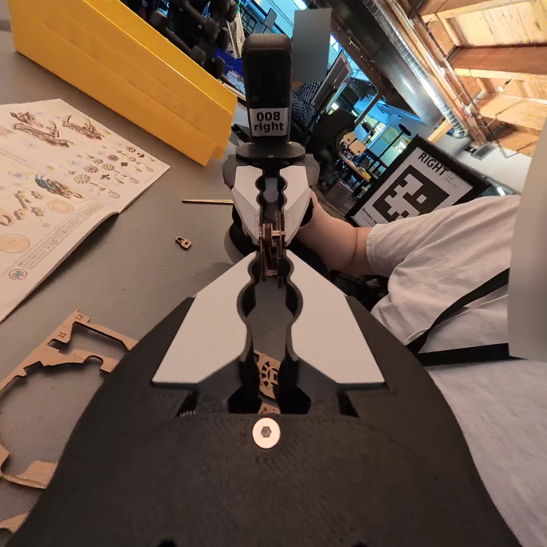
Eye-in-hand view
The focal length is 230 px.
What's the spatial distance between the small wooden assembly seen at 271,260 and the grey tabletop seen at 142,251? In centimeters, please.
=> About 14.6 cm.
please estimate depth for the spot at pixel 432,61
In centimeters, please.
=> About 451.2 cm.
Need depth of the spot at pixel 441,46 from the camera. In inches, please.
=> About 178.1 in.
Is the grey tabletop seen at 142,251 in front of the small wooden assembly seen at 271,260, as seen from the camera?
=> No.
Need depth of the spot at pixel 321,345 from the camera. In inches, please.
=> About 2.9 in.
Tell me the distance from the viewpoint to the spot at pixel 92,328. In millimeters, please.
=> About 147 mm.
